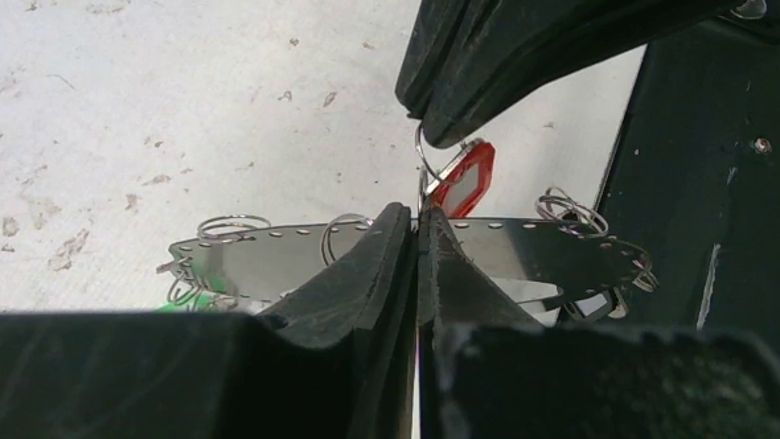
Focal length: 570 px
**Question:** Where does the red tag seen at (458, 193) sit laterally compared with the fingertips? Tell me briefly.
**Answer:** Something like 1.1 cm right.

**Question:** What's the approach-axis offset to the red tag seen at (458, 193) from the fingertips? Tell me briefly.
**Answer:** Still 1.5 cm.

